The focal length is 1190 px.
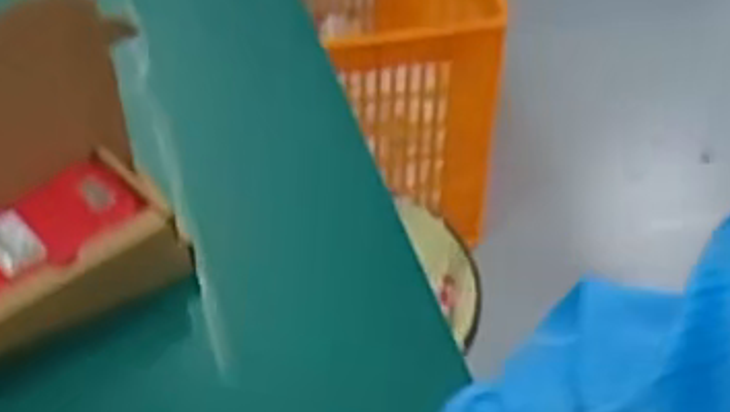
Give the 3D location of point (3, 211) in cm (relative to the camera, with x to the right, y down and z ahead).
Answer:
(-20.4, 0.3, 67.3)

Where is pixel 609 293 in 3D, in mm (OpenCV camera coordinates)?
(89, 32, 433)

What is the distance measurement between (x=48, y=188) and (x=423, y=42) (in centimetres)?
104.7

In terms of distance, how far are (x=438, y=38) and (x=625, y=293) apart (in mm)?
1260

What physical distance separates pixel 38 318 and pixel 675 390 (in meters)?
0.385

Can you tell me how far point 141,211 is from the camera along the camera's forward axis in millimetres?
675

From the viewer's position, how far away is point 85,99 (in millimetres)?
682

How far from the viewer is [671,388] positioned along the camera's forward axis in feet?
1.216

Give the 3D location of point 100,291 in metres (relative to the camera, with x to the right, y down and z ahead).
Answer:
(-0.147, 0.047, 0.663)

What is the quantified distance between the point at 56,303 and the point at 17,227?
0.180 ft

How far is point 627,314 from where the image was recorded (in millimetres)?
424

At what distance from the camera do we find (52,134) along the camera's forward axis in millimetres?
680

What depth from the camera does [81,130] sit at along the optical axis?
27.11 inches

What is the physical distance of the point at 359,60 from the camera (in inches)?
66.78

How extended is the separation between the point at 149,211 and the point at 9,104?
0.097 metres

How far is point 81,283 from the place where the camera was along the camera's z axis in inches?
25.50

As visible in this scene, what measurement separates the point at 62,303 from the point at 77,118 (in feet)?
0.358

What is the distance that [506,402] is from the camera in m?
0.427
